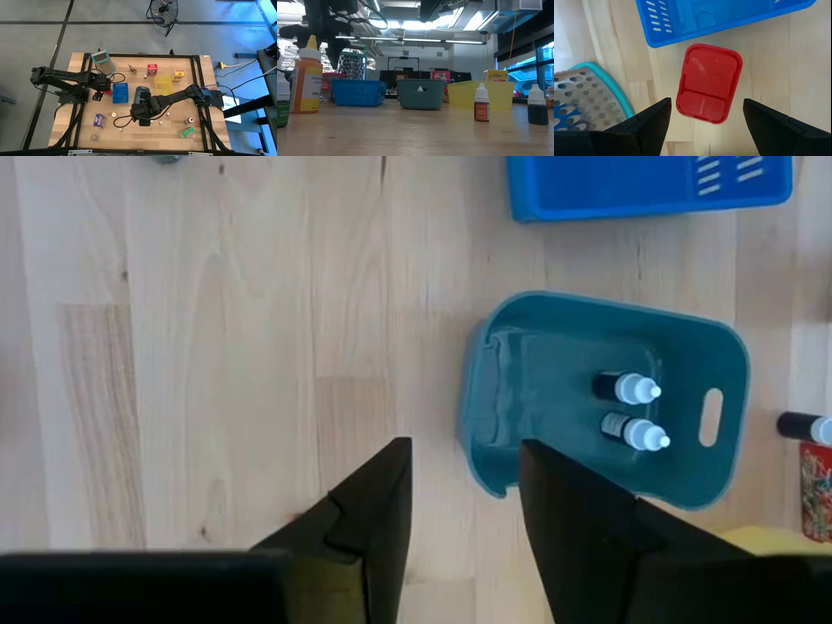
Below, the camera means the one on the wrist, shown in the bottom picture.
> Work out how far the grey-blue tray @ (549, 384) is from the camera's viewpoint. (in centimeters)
28.7 cm
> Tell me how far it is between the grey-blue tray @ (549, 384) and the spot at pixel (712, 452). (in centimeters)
9.9 cm
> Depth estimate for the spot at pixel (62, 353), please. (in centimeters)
24.3 cm
